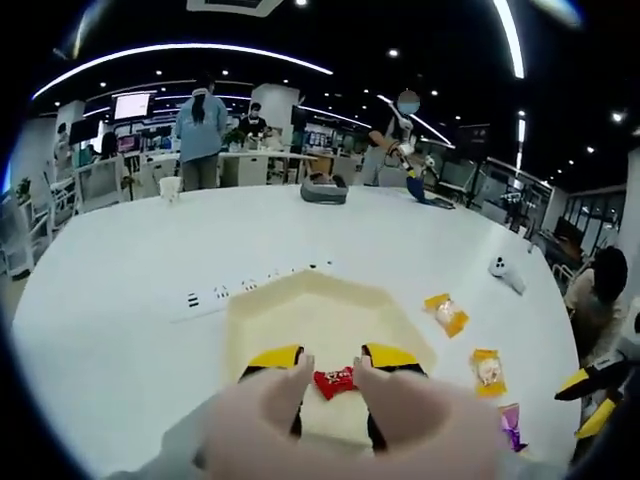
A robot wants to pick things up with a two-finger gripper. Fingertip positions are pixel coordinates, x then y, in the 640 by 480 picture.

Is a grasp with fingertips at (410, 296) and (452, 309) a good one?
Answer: No

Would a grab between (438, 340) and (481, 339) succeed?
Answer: No

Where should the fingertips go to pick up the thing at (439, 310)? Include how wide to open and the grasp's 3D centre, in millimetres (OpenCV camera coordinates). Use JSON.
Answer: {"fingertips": [[421, 301], [467, 325]], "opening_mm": 90, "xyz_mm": [181, 103, 280]}

